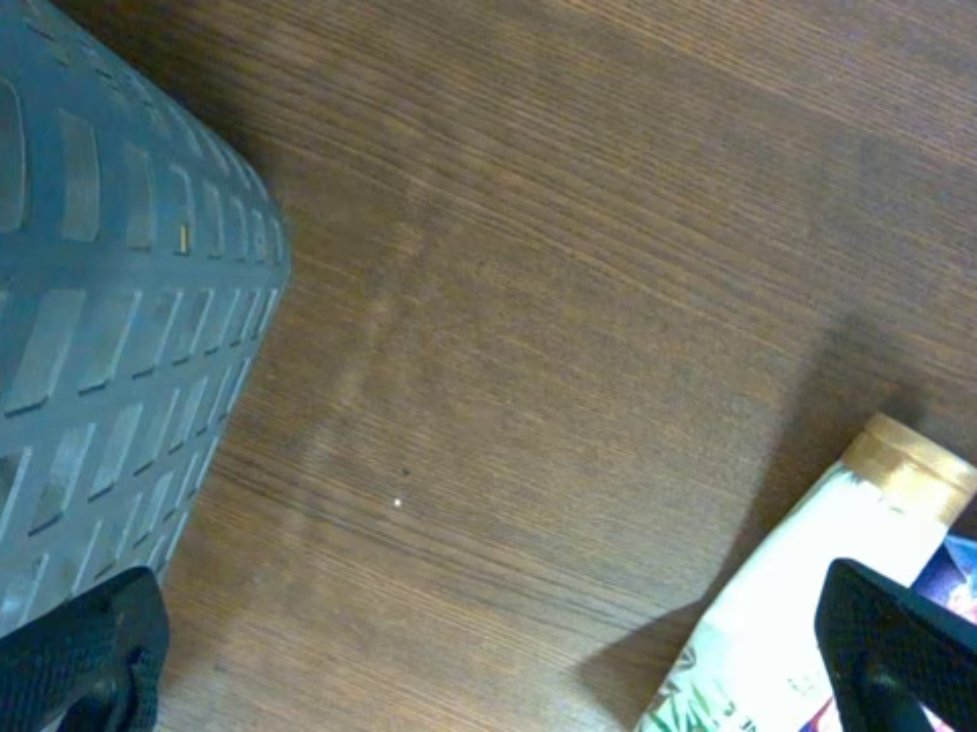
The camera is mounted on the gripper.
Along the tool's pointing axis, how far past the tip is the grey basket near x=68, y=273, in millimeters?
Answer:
Roughly 50 mm.
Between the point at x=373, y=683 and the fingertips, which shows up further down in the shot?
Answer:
The point at x=373, y=683.
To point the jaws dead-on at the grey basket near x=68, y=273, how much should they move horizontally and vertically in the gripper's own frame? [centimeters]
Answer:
Left by 8.2 cm; up by 3.3 cm.
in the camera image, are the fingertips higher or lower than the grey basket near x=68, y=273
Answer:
Lower.
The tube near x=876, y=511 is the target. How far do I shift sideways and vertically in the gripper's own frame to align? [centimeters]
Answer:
Right by 15.6 cm; down by 9.9 cm.
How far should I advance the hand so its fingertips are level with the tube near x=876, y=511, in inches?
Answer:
Roughly 5.7 in.
